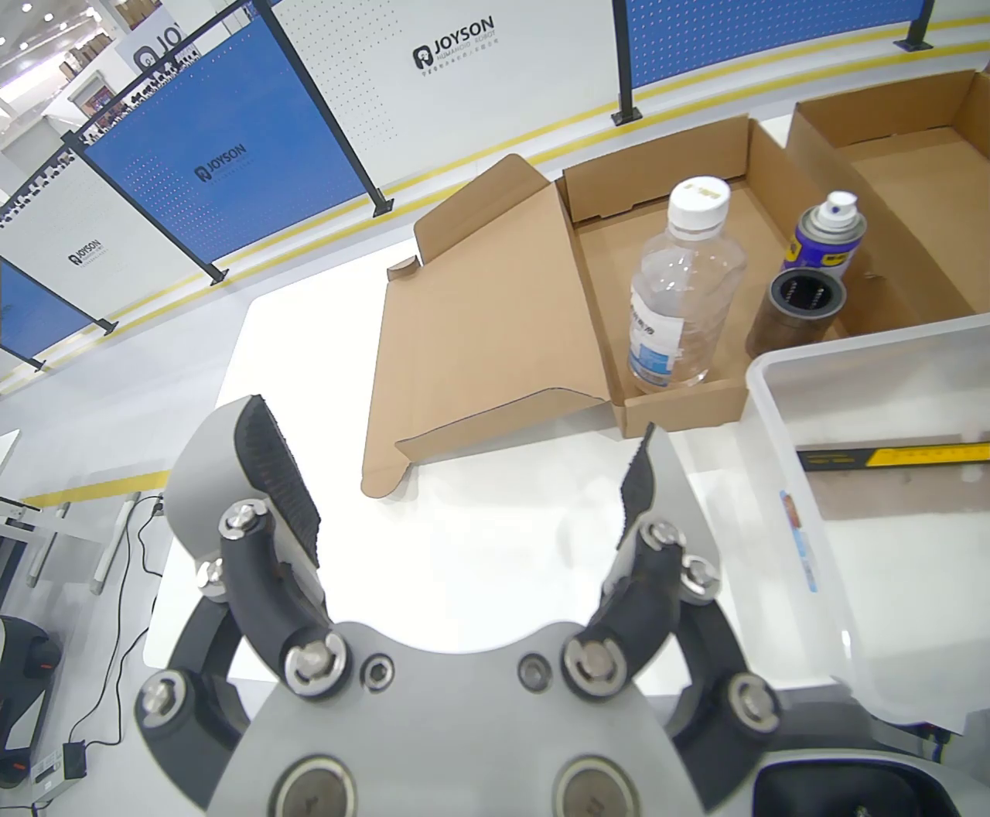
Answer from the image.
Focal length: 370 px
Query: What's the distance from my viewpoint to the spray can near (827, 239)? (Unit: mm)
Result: 251 mm
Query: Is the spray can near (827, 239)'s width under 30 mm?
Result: No
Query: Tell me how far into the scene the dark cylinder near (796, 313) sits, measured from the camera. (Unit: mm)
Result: 257 mm
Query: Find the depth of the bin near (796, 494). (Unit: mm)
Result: 195 mm
